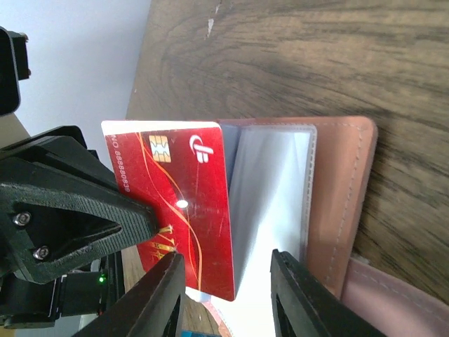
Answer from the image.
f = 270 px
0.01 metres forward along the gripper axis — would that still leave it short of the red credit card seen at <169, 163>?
Yes
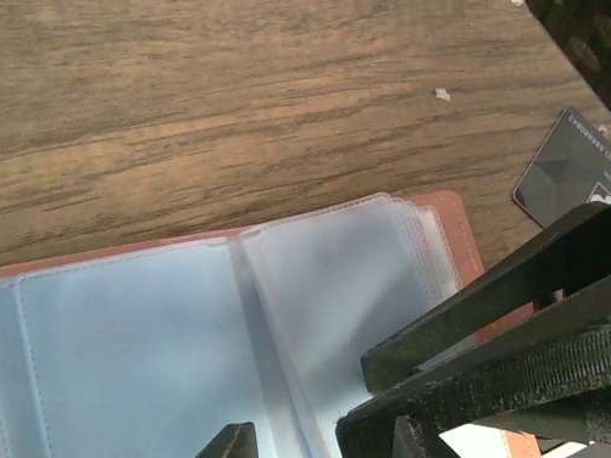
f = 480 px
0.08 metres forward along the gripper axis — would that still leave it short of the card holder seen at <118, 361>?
No
